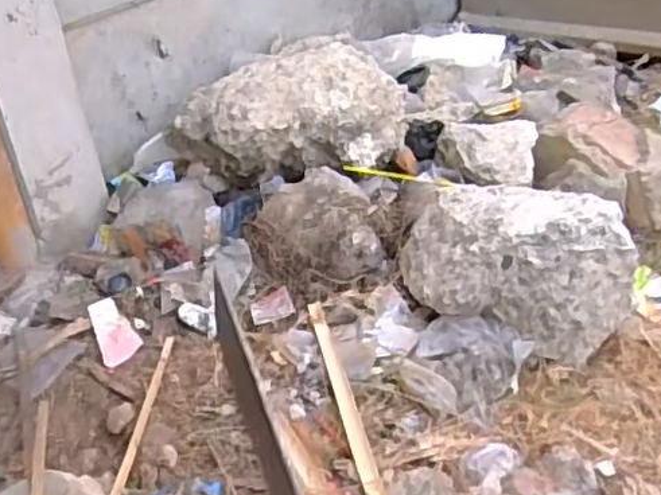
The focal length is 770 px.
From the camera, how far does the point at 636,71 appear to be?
74.77 inches

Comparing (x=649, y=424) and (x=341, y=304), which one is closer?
(x=649, y=424)

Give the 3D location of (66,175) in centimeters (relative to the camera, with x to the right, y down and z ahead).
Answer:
(-52.7, -14.3, 150.0)

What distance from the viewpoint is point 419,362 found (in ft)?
3.994

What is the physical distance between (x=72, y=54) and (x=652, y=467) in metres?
1.222

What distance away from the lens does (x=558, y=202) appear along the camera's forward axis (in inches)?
46.77

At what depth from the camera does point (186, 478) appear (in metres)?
1.071

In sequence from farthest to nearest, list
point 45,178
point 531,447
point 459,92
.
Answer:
point 459,92
point 45,178
point 531,447

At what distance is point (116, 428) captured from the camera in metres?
1.179

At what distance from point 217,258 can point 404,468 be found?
569 mm

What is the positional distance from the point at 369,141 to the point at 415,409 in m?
0.523

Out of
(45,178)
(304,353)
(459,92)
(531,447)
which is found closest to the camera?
(531,447)

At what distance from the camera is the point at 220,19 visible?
1702 mm

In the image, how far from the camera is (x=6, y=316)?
1.377 metres

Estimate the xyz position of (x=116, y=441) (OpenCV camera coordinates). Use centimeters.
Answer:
(-32.2, 29.1, 116.4)

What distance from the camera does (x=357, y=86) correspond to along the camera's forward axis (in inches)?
58.17

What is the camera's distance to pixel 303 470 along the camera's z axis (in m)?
1.097

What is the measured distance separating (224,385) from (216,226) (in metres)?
0.397

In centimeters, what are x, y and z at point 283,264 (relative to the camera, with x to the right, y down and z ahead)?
(-8.5, 2.9, 137.5)

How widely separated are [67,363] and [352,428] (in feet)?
1.607

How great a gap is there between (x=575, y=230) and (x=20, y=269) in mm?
1011

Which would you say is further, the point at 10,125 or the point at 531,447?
the point at 10,125

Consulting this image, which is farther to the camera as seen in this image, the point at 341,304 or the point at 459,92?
the point at 459,92
